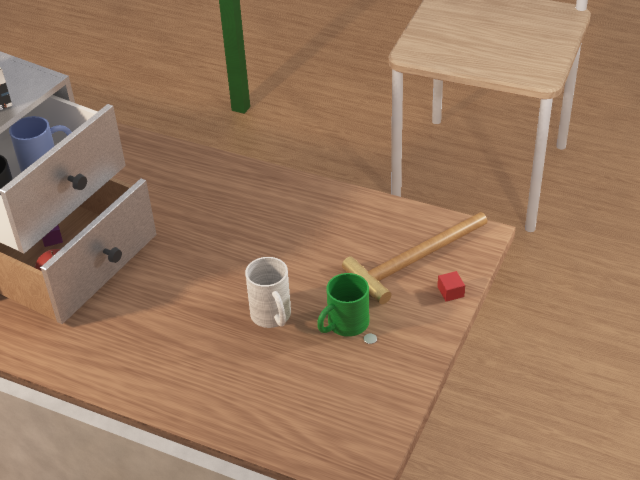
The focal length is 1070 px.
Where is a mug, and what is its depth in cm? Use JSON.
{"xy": [268, 298], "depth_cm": 176.7}
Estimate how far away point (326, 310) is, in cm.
174.3
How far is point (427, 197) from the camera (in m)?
2.985
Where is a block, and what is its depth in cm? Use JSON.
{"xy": [451, 286], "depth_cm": 182.9}
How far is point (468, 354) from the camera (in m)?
2.557
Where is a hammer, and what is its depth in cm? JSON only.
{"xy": [410, 256], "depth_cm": 189.7}
